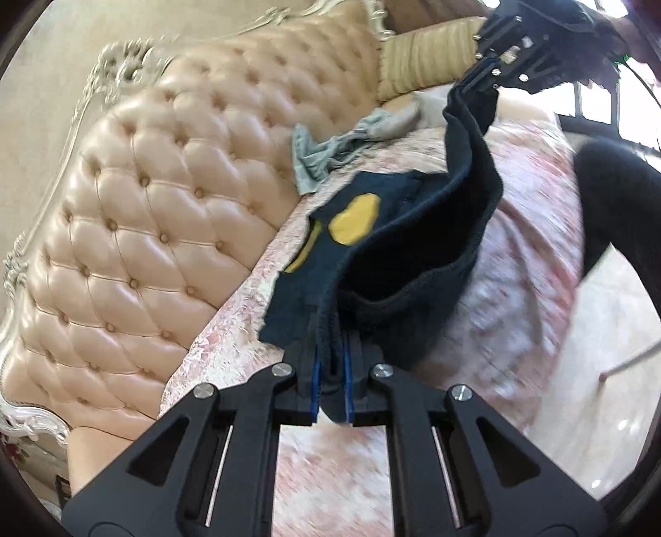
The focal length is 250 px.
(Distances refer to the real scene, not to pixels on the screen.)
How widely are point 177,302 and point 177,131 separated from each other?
0.431m

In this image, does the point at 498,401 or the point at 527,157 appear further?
the point at 527,157

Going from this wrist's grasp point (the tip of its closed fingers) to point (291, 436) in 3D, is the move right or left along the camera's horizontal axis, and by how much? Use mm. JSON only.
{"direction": "left", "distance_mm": 52}

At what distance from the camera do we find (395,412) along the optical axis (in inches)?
2.39

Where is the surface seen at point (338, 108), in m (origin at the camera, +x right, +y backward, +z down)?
(0.018, -0.751, -0.523)

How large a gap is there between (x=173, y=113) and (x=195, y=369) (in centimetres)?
61.9

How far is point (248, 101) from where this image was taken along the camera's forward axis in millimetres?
559

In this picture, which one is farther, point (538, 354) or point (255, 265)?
point (255, 265)

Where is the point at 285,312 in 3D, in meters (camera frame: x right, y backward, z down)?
(-0.078, -0.402, 0.081)

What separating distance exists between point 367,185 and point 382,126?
0.773ft

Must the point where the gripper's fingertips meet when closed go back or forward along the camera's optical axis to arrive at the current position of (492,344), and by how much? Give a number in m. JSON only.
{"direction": "forward", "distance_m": 0.078}

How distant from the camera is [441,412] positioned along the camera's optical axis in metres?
0.063

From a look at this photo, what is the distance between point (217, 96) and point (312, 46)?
415mm

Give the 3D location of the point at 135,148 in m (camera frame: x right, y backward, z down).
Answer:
(-0.501, -0.451, -0.287)

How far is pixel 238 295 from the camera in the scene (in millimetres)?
582

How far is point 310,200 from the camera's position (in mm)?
640

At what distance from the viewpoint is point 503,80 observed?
0.143 meters

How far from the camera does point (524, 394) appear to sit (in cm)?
16.1

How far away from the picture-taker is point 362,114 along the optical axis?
81.7 cm

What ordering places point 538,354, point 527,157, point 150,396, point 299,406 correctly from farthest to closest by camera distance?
point 150,396 > point 527,157 > point 538,354 > point 299,406

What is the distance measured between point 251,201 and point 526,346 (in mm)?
653

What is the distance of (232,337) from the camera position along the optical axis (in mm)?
479

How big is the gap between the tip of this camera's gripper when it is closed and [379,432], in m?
0.175

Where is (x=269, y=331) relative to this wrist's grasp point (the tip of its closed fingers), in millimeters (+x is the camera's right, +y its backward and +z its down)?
(-108, -277, 80)

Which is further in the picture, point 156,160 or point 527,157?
point 156,160

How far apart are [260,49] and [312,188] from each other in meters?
0.499

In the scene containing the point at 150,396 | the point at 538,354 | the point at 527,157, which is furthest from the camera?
the point at 150,396
